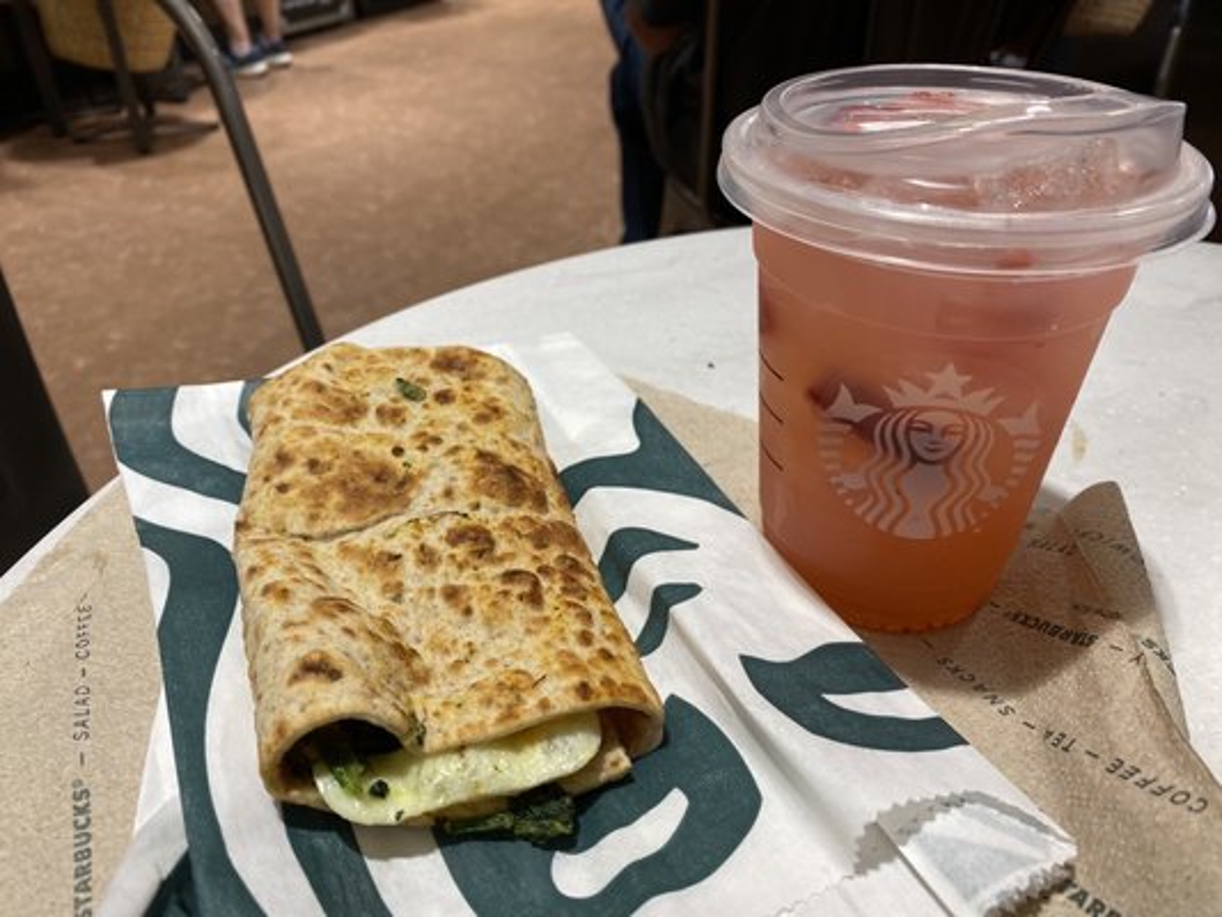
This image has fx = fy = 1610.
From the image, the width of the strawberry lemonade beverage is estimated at 85 mm.
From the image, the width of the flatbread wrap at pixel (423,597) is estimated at 79 mm.
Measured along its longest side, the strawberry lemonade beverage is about 121 mm.
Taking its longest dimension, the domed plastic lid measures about 100 mm.
